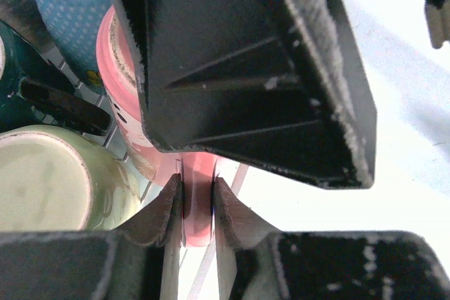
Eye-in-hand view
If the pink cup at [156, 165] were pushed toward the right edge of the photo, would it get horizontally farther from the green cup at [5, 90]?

yes

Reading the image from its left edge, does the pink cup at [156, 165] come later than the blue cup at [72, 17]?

yes

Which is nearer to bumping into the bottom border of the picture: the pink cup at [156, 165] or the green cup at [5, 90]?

the pink cup

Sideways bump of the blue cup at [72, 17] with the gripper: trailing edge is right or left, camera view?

right

